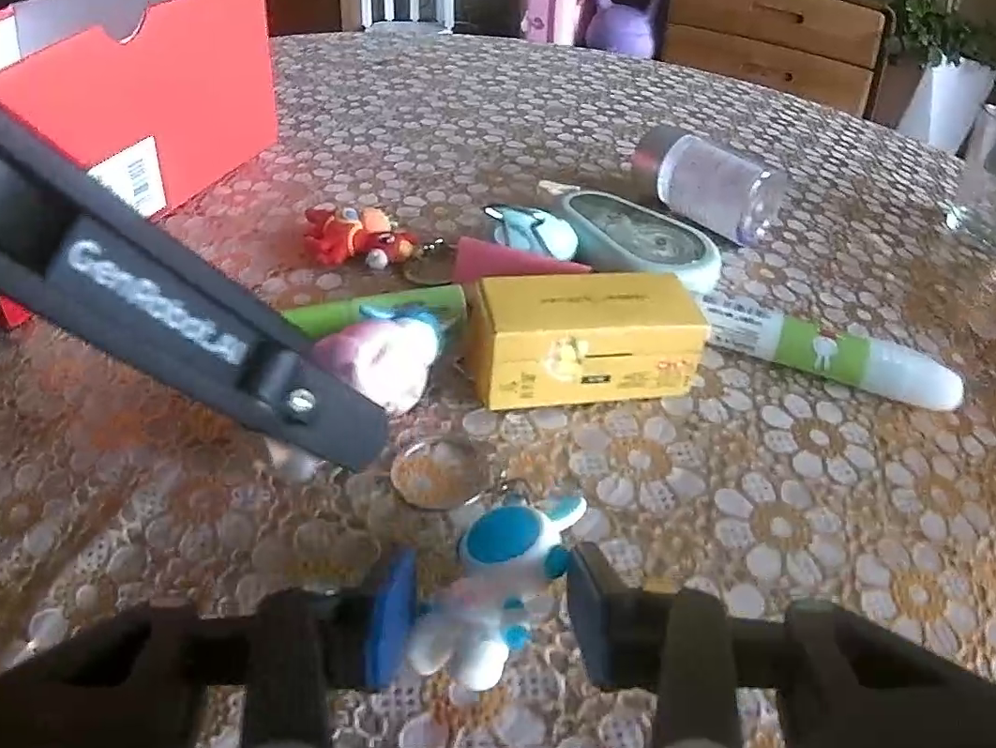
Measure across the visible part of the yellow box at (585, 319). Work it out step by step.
True size ≈ 4.1 cm
Endpoints: (584, 274), (589, 401)
Size in the image = √((589 - 584)² + (401 - 274)²) = 127 px
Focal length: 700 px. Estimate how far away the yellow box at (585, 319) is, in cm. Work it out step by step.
Distance = focal length · true size / size in the image = 700 · 4.1 / 127 = 22.6 cm
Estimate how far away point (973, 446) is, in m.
0.219
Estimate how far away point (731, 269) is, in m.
0.297
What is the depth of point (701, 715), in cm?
6.4
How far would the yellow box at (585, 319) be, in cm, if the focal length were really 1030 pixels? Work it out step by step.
Distance = focal length · true size / size in the image = 1030 · 4.1 / 127 = 33.3 cm
